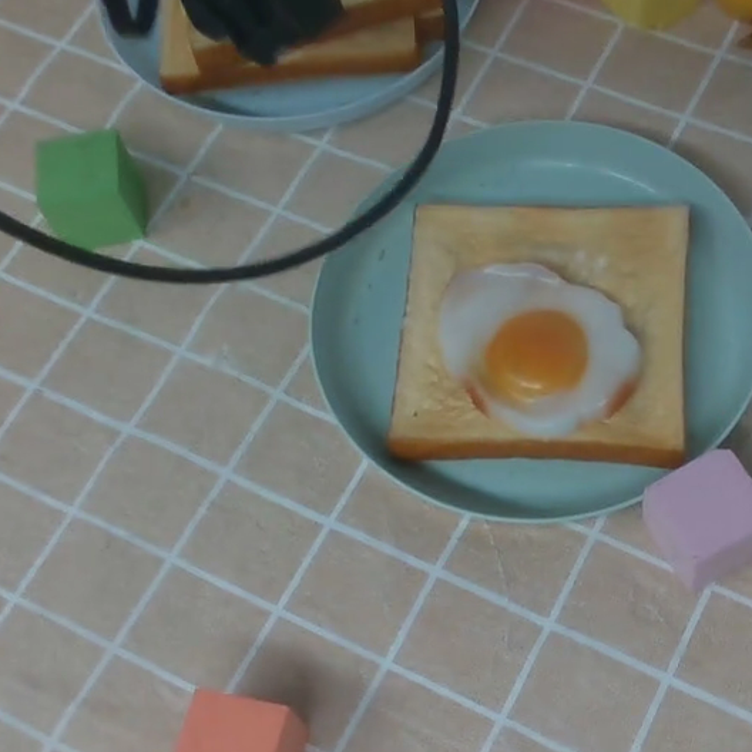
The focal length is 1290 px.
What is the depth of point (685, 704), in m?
0.467
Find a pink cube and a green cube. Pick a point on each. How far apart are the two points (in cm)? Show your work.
Pink cube: at (707, 513), depth ≈ 46.2 cm
Green cube: at (87, 178), depth ≈ 54.9 cm
Gap in the image plane ≈ 28.5 cm
Depth gap = 54.9 - 46.2 = 8.7 cm
Distance = √(gap in the image plane² + depth gap²) = √(28.5² + 8.7²) = 29.8 cm
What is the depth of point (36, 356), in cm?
55.3
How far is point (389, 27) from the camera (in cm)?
57.3
